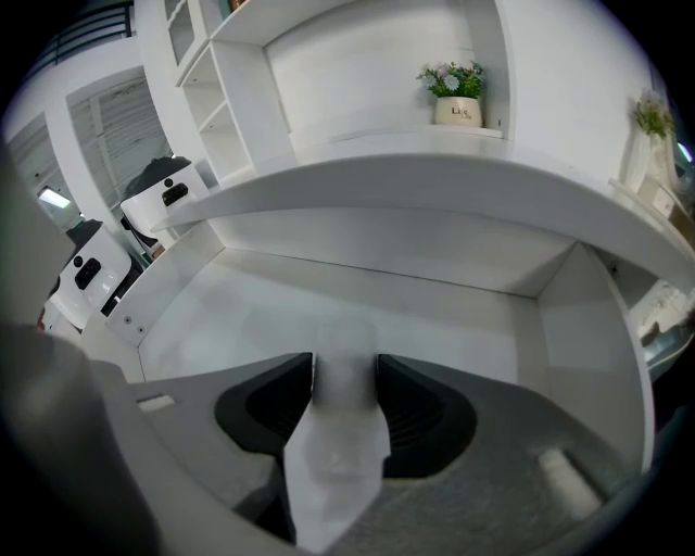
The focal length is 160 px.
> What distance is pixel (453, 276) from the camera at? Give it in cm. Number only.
13.9
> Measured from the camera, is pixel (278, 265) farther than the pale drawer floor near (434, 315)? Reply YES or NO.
YES
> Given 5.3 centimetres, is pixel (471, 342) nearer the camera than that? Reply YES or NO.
NO
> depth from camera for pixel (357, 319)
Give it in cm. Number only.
14.3
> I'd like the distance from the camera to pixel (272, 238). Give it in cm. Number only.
22.1
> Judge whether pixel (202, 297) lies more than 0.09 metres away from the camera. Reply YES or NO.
YES
